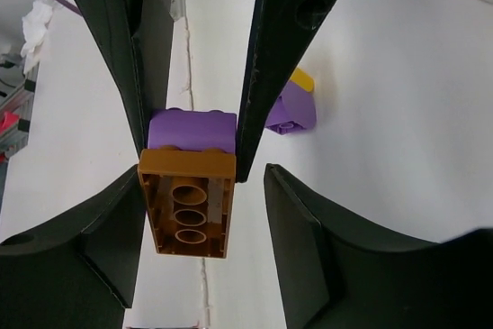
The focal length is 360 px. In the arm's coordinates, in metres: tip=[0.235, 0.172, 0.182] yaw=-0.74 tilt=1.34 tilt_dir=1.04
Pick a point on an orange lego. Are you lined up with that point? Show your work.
Orange lego: pixel (187, 210)
Going straight down, the gripper lands at: (364, 222)
Error right in the picture: about 0.003 m
Error up in the picture: about -0.016 m, after correcting for the viewing angle (in raw pixels, the point is above the landing spot)
Picture right, in the arm's axes = (cos(yaw), sin(yaw)) = (cos(-0.74), sin(-0.74)) = (0.738, -0.674)
Picture up, in the arm's axes = (-sin(yaw), cos(yaw)) = (0.674, 0.738)
Move = error right * picture right + error up * picture up = 0.003 * (0.738, -0.674) + (-0.016) * (0.674, 0.738) = (-0.009, -0.014) m
Goal = tip + move = (0.235, 0.172) + (-0.009, -0.014) = (0.226, 0.158) m
Distance to move = sqrt((-0.009)^2 + (-0.014)^2) = 0.017 m
Lined up (within 0.02 m)? 0.017 < 0.02, so yes
